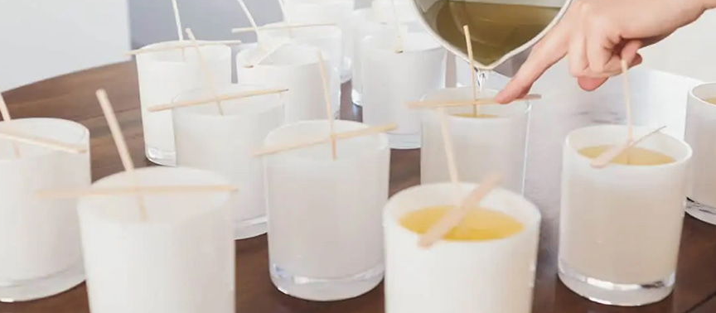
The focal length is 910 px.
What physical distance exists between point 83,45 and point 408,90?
116 cm

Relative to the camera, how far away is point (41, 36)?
1970 mm

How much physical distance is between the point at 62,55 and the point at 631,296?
1.57 metres

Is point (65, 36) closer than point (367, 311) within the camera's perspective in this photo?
No

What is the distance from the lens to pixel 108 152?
1.04 m

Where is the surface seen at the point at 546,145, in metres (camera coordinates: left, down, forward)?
(-0.23, -0.01, 1.08)

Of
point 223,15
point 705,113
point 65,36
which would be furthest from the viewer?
point 223,15

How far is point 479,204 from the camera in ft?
2.12

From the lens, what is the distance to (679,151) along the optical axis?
2.51 ft

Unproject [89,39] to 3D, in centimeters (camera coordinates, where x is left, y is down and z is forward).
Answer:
(59, -26, 205)

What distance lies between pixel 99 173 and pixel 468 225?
1.61 ft

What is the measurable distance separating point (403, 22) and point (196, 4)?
1.98 meters

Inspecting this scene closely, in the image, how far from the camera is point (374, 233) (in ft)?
2.51

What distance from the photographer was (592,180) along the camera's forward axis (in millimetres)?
739

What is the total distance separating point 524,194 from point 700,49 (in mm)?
1505

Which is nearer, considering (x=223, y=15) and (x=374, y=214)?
(x=374, y=214)

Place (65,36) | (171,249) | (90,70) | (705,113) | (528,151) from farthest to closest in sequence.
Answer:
1. (65,36)
2. (90,70)
3. (528,151)
4. (705,113)
5. (171,249)

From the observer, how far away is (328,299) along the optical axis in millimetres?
744

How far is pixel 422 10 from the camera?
1.11 m

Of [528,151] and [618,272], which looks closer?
[618,272]

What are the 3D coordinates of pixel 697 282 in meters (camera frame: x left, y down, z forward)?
(-0.29, 0.11, 0.77)

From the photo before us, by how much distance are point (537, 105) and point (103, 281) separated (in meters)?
0.74

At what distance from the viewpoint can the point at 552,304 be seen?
2.41ft
